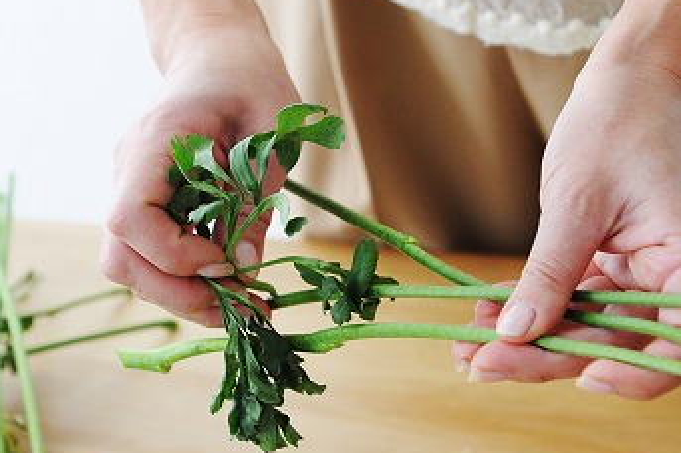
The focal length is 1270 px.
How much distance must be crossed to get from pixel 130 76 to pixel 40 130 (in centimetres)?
18

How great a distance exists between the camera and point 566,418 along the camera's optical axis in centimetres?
80

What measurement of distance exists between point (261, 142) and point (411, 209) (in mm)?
456

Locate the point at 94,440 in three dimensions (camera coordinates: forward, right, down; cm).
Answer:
(82, -16, 14)

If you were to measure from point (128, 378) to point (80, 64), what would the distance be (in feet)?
4.56

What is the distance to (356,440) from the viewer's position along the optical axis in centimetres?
80

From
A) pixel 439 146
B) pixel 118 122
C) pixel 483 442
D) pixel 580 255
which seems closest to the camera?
pixel 580 255

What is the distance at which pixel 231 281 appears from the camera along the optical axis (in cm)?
65

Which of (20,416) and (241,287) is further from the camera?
(20,416)

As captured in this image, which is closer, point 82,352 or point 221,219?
point 221,219

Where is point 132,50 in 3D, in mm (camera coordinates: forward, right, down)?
(2164, -352, -296)

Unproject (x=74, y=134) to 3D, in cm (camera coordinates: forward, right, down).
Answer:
(216, -45, -16)

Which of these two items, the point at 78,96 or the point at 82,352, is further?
the point at 78,96

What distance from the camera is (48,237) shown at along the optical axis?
3.50 feet

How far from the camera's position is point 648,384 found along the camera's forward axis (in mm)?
572

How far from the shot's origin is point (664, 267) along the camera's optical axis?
57cm

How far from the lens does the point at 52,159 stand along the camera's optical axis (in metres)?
2.14

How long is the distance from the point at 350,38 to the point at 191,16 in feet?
0.67

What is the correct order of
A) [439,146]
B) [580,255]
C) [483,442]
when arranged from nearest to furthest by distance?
1. [580,255]
2. [483,442]
3. [439,146]

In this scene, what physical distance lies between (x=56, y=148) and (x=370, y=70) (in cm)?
129

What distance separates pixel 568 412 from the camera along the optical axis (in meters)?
0.80

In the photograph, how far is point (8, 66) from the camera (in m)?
2.20

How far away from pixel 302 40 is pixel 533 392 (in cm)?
33
